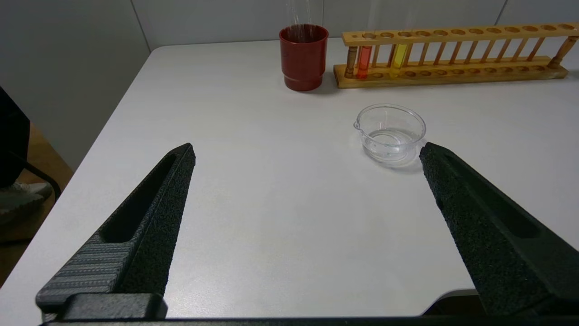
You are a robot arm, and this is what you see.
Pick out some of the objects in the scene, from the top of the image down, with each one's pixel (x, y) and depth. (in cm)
1. dark red cup: [303, 47], 45.8 cm
2. wooden test tube rack: [490, 53], 56.2 cm
3. yellow test tube: [398, 59], 50.5 cm
4. red test tube: [363, 64], 51.3 cm
5. clear glass dish: [389, 133], 41.4 cm

